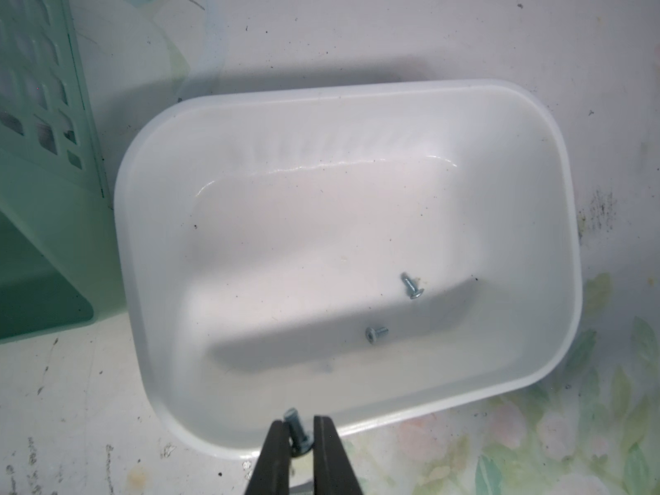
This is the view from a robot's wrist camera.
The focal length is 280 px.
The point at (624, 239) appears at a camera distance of 0.282 m.
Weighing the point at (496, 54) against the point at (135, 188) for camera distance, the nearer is the point at (135, 188).
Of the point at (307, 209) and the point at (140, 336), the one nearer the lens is the point at (140, 336).
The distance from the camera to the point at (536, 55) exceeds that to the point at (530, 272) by 0.070 m.
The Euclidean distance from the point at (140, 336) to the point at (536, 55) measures 0.351 m.
